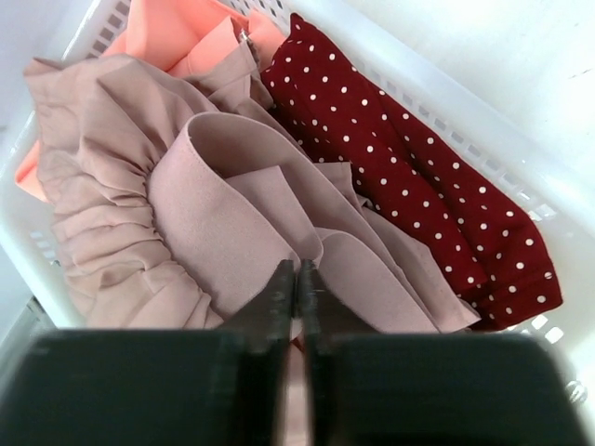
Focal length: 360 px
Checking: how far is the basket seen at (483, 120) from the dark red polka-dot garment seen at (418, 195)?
1.8 inches
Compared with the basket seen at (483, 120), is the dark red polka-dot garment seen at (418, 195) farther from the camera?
yes
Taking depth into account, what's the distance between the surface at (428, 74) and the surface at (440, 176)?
2.1 inches
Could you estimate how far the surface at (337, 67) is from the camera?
7.5 inches
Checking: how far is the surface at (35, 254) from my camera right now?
10.7 inches
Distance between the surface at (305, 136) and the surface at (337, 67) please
1.6 inches
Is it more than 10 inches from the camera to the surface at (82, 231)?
no
